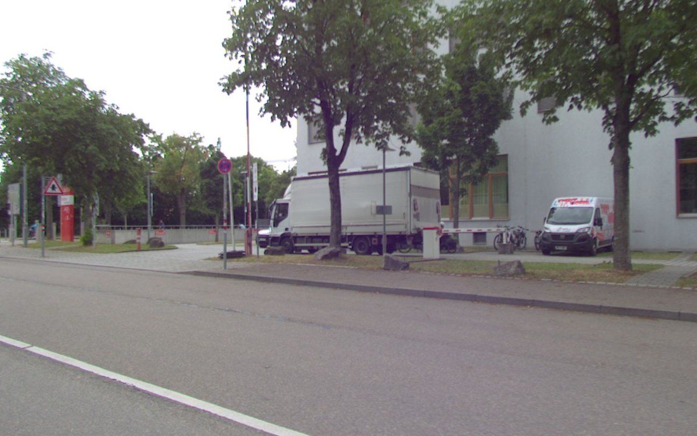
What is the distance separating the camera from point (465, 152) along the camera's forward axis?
83.1 ft

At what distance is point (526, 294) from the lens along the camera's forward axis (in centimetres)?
929

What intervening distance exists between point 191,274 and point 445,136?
15.3 meters

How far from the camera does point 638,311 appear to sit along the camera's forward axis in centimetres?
780

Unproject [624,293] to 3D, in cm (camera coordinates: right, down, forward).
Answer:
(468, 125, 922)

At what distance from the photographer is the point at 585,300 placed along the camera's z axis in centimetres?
859

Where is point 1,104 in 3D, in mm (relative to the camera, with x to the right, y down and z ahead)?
(-19271, -6097, 29457)

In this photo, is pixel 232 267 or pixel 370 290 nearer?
pixel 370 290

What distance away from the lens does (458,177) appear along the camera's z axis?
30.8 m

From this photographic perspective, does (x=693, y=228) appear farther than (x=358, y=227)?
Yes

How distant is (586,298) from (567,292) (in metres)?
0.60

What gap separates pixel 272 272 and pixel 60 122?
52.1ft

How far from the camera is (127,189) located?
49280 mm

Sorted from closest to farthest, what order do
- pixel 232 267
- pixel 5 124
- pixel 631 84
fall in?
1. pixel 631 84
2. pixel 232 267
3. pixel 5 124

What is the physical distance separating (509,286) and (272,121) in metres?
8.64

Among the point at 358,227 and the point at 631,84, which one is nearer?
the point at 631,84

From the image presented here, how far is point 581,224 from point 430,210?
239 inches

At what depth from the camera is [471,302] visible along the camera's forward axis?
9273 millimetres

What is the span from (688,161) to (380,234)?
565 inches

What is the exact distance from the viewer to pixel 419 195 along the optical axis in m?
21.3

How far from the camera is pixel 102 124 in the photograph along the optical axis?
83.3 feet

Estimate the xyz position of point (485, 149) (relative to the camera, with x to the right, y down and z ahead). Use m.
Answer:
(6.76, -3.30, 26.72)

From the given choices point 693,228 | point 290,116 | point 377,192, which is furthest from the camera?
point 693,228
